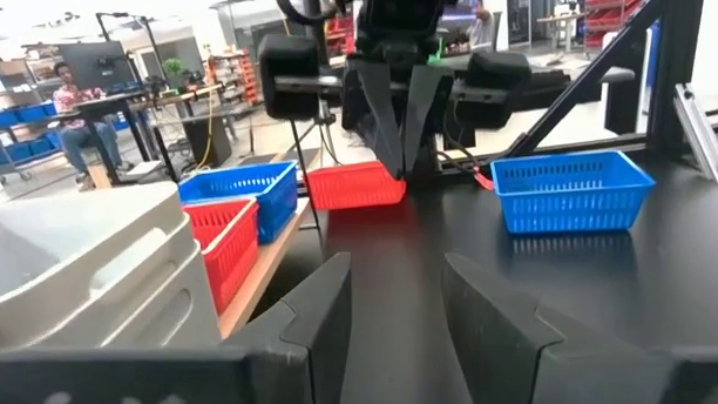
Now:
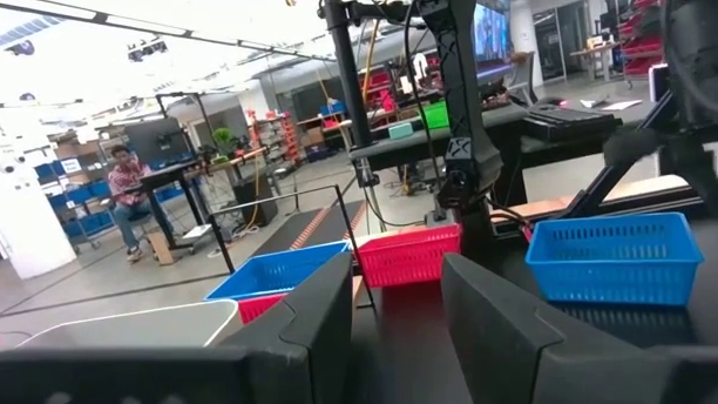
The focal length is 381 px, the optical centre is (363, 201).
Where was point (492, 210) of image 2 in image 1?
[441, 148]
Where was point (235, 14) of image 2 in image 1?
out of view
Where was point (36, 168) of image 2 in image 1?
out of view
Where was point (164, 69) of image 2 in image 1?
out of view
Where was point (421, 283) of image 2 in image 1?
[367, 209]
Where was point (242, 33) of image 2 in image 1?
out of view
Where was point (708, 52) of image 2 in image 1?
moved
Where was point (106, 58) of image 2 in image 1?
out of view
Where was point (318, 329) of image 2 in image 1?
on the gripper
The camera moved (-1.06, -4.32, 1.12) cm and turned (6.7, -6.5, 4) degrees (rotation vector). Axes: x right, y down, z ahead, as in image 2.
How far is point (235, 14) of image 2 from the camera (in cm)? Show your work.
Same point in image 1: out of view, so can't triangulate
Depth by eye ≈ 386.6 cm
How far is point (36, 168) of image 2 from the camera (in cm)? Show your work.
Same point in image 1: out of view, so can't triangulate
Depth by eye ≈ 377.3 cm
